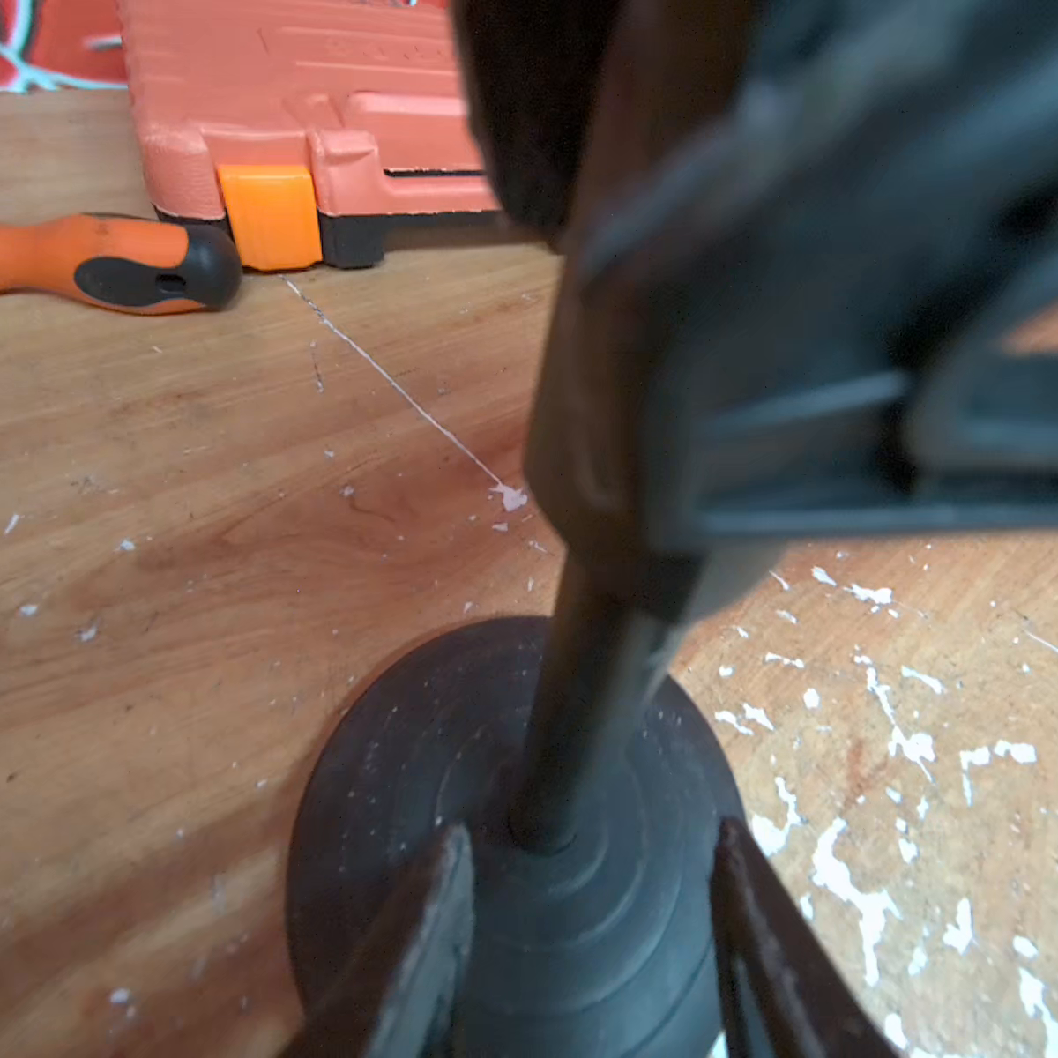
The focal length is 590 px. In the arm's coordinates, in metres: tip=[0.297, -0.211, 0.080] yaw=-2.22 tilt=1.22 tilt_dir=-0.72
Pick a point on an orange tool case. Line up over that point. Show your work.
Orange tool case: pixel (299, 104)
Where the gripper would land: (547, 914)
Gap right in the picture: about -0.130 m
Gap up in the picture: about 0.274 m
Picture right, in the arm's axes = (cos(yaw), sin(yaw)) = (cos(-2.22), sin(-2.22)) = (-0.605, -0.797)
Picture up, in the arm's axes = (-sin(yaw), cos(yaw)) = (0.797, -0.605)
Move = gap right * picture right + gap up * picture up = -0.130 * (-0.605, -0.797) + 0.274 * (0.797, -0.605) = (0.297, -0.062) m
New position = tip + move = (0.297, -0.211) + (0.297, -0.062) = (0.594, -0.273) m
Distance to move = sqrt(0.297^2 + (-0.062)^2) = 0.303 m
Lined up to begin with (within 0.02 m)? 0.303 >= 0.02, so no
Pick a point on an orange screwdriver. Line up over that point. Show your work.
Orange screwdriver: pixel (140, 266)
Where the gripper would land: (547, 914)
Gap right in the picture: about -0.166 m
Gap up in the picture: about 0.189 m
Picture right, in the arm's axes = (cos(yaw), sin(yaw)) = (cos(-2.22), sin(-2.22)) = (-0.605, -0.797)
Picture up, in the arm's axes = (-sin(yaw), cos(yaw)) = (0.797, -0.605)
Move = gap right * picture right + gap up * picture up = -0.166 * (-0.605, -0.797) + 0.189 * (0.797, -0.605) = (0.251, 0.018) m
New position = tip + move = (0.297, -0.211) + (0.251, 0.018) = (0.548, -0.193) m
Distance to move = sqrt(0.251^2 + 0.018^2) = 0.252 m
Lined up to begin with (within 0.02 m)? 0.252 >= 0.02, so no
